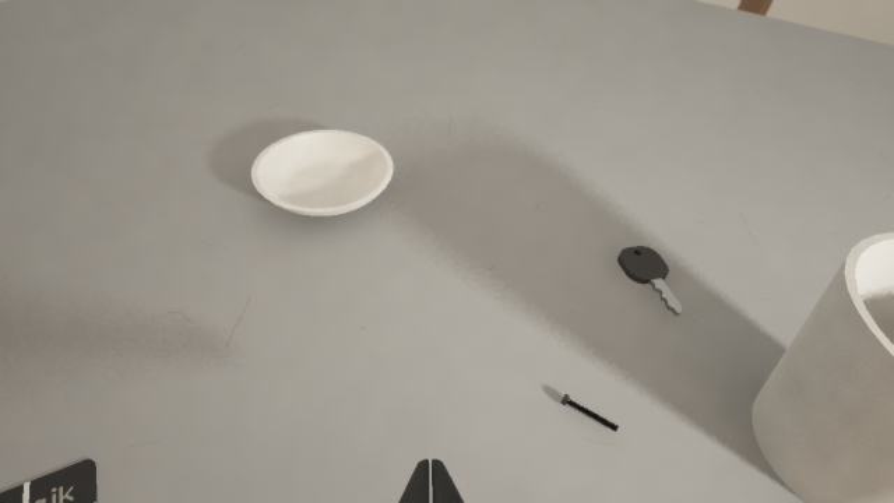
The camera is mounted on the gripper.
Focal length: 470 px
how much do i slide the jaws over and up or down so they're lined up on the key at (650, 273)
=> right: 11.8cm, then up: 2.5cm
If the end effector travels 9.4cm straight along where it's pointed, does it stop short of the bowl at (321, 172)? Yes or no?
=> yes
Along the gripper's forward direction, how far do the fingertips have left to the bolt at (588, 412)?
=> approximately 5.2cm
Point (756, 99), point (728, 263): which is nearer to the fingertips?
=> point (728, 263)
